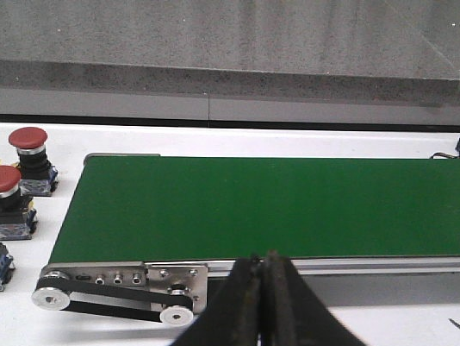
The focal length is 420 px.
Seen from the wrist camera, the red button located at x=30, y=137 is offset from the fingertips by 24 centimeters left.
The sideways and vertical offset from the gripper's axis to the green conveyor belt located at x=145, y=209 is 11 centimeters left and 9 centimeters down.
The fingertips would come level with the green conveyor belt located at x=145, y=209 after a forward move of 28 centimeters.
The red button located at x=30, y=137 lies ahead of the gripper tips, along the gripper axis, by 36 centimeters.
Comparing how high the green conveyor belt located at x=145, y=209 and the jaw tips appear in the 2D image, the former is higher.
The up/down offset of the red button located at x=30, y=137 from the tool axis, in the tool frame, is 4 centimeters down.
